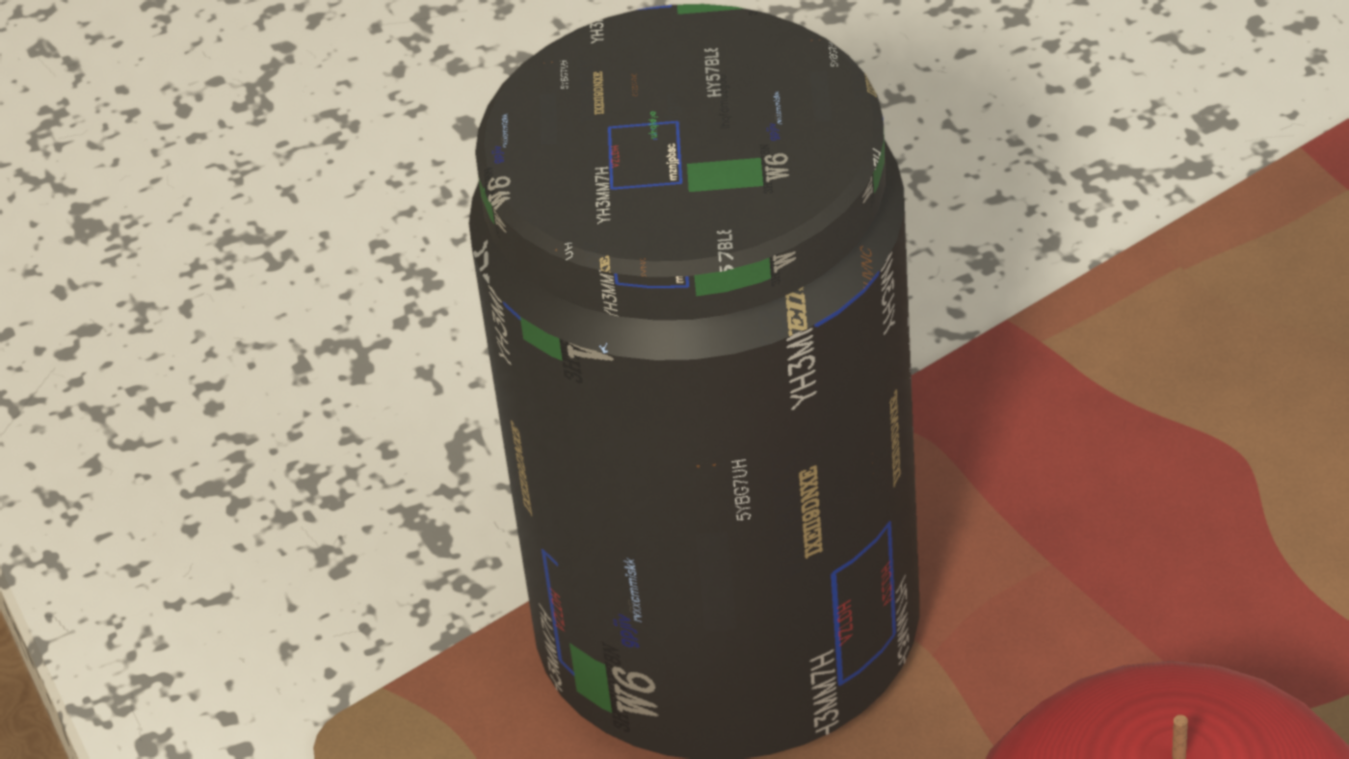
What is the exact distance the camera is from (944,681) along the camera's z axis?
0.730 m

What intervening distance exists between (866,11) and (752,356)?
280 mm

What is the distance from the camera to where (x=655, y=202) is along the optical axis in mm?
629

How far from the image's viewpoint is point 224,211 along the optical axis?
85.6cm

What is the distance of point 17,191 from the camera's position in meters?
0.867

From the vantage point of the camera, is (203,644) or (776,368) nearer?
(776,368)

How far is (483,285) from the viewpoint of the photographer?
2.135 feet

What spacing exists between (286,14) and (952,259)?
0.203 meters

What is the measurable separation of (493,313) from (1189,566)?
0.604 ft

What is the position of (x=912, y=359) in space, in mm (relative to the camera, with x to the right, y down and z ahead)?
(56, -5, 801)

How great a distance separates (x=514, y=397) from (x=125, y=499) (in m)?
0.160

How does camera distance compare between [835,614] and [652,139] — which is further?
[835,614]

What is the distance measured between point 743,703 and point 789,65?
13.5cm

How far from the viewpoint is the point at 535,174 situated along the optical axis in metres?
0.637

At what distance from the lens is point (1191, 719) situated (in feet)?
2.035

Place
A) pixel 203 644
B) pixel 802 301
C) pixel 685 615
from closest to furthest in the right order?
pixel 802 301, pixel 685 615, pixel 203 644

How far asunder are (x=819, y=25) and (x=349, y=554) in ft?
0.688

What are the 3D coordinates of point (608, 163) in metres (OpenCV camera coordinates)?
(-0.012, -0.040, 0.637)

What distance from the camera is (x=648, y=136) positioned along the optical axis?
0.642 meters

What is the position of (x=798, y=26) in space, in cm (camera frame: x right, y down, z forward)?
(2.4, -6.9, 66.1)

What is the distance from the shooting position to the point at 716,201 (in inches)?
24.71

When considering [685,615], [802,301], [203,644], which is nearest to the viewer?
[802,301]
